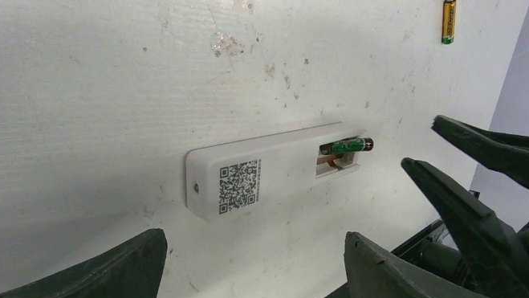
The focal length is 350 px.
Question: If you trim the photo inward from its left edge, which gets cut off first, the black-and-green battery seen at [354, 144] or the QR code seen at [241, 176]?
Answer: the QR code

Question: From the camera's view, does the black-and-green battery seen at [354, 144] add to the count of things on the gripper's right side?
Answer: yes

